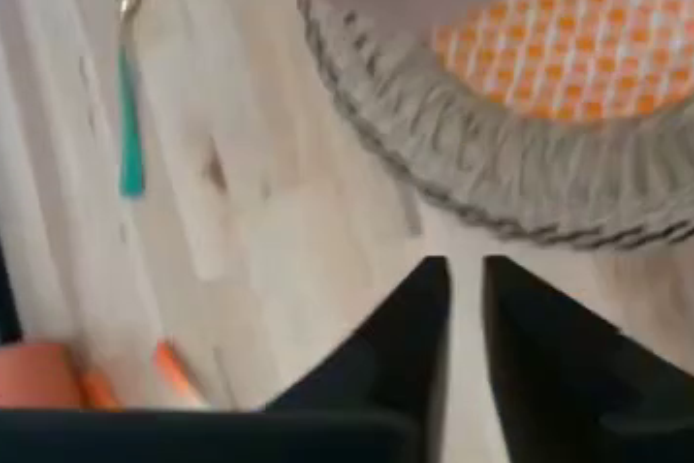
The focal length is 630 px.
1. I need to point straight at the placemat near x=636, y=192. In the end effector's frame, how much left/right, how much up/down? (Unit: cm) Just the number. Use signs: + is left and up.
(-11.7, -7.3)
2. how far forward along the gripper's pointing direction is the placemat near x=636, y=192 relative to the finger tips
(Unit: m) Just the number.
0.233
